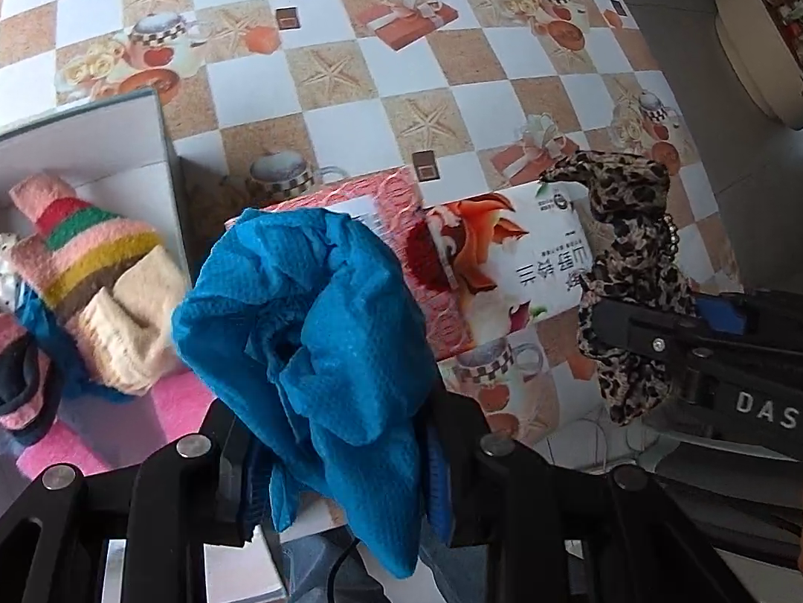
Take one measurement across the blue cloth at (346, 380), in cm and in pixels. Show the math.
Actual size: about 3.7 cm
Edge pixels: (254, 433), (424, 337)
Size in pixels = sqrt((424 - 254)^2 + (433 - 337)^2) = 195 px
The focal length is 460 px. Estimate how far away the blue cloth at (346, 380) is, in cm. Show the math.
Distance from the camera = focal length * actual size / size in pixels = 460 * 3.7 / 195 = 8.7 cm
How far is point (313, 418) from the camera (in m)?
0.073
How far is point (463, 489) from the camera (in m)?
0.070
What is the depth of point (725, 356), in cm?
9.8
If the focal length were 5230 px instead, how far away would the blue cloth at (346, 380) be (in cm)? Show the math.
Distance from the camera = focal length * actual size / size in pixels = 5230 * 3.7 / 195 = 99.2 cm
